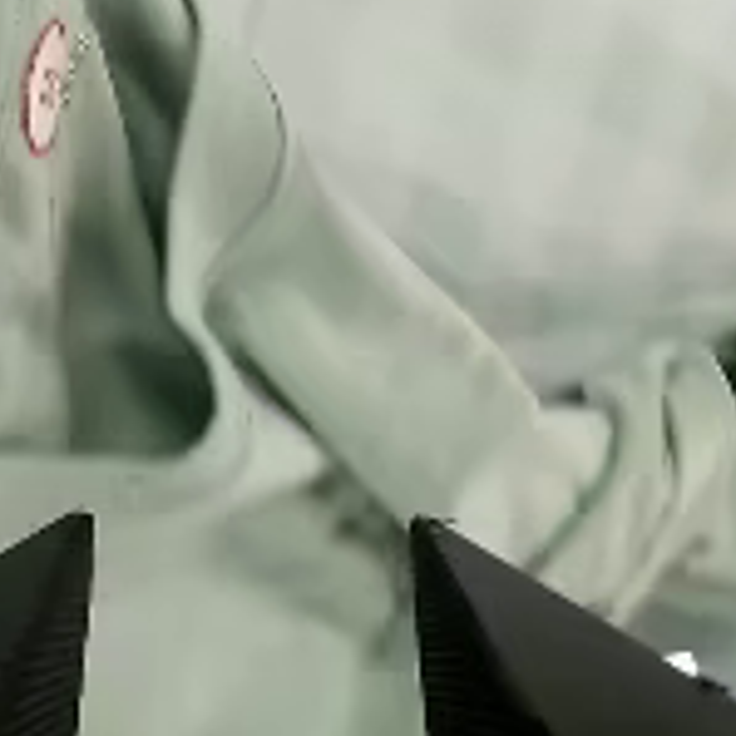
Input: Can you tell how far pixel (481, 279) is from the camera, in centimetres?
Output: approx. 39 cm
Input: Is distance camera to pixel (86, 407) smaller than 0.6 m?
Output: yes
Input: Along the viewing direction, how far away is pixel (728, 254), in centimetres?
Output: approx. 51 cm
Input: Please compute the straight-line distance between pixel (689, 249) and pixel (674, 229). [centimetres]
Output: approx. 2 cm
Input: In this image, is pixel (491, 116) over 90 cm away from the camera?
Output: no
